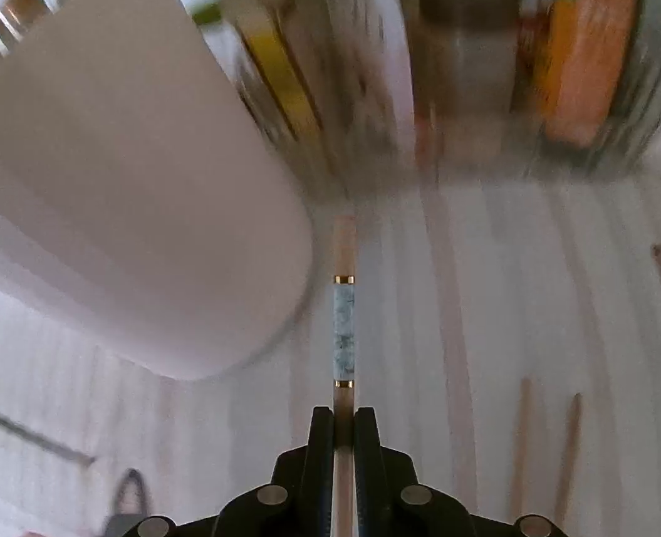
[request] What distance is the spot at pixel column 571, row 359 from the camera at, in cm?
[reply] Around 18.0 centimeters
[request] Where along the depth axis is the spot at pixel column 210, row 384, counting from the camera, in cm?
[reply] Around 22.6 centimeters
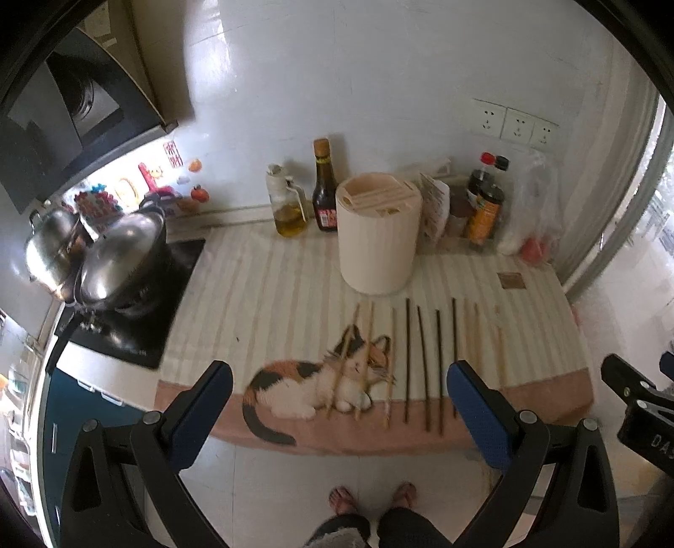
[request] What distance is the spot at pixel column 381, row 184 from the camera at, in cm?
[reply] Around 40.4 centimeters
[request] Where along the depth axis is the spot at pixel column 511, row 389, counting from the camera, in cm?
[reply] Around 32.4 centimeters
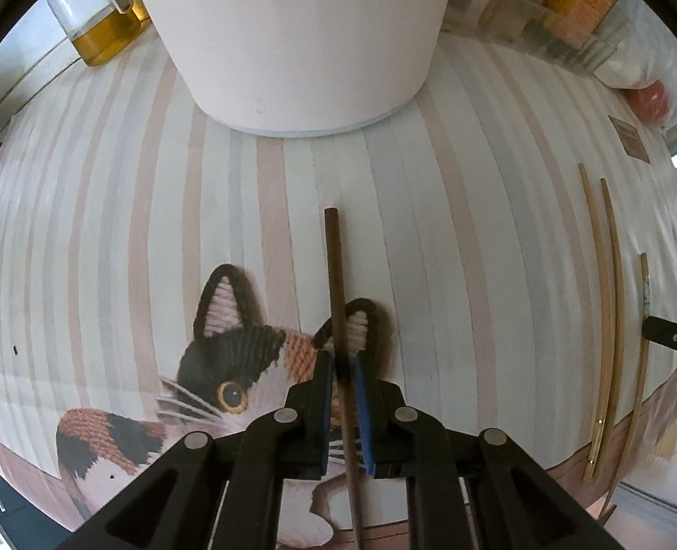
[request] What distance is the spot at pixel column 366, row 320 from the camera at, in cm?
[reply] Around 12.8 centimeters
[request] Where along the depth axis is the spot at pixel column 533, row 422, counting from the camera, in cm?
[reply] Around 12.2 centimeters
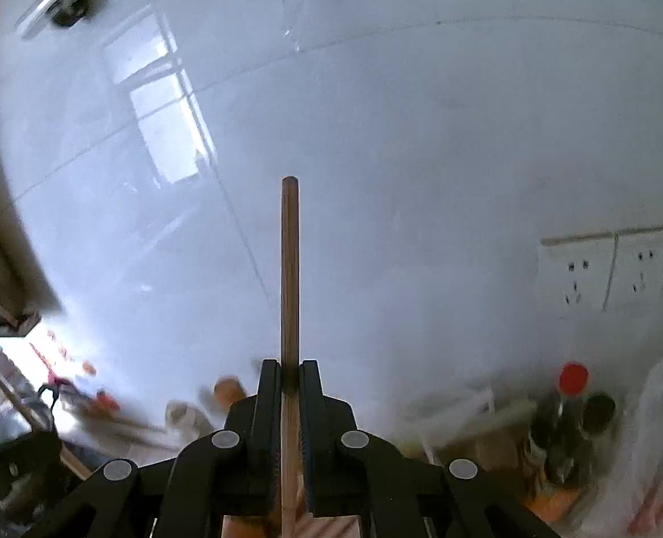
[request] What distance is the spot at pixel column 422, row 235 from the camera at, in cm?
[reply] Around 26.2 centimeters
[request] Where along the depth axis is the spot at pixel column 169, row 284, counting from the camera, in cm?
[reply] Around 33.5 centimeters
